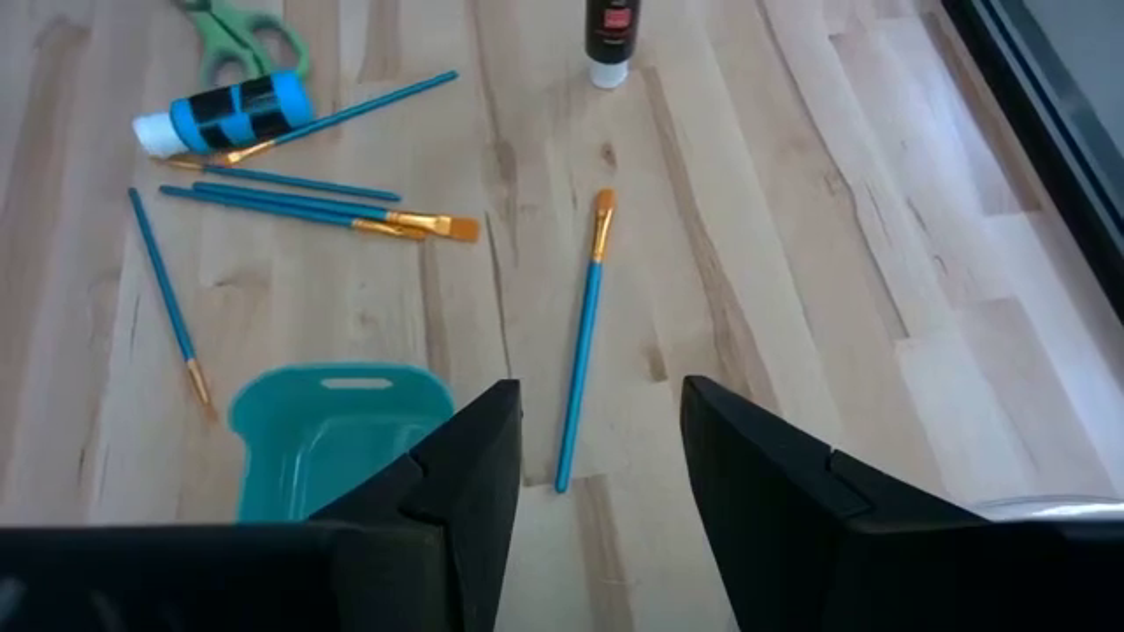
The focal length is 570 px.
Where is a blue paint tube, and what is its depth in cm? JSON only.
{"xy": [232, 116], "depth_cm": 35.4}
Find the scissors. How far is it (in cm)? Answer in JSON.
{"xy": [248, 51], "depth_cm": 40.1}
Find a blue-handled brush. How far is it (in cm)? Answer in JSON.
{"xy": [606, 199], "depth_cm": 36.0}
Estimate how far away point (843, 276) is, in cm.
34.4
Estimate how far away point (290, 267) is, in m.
0.34
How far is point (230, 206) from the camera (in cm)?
35.7
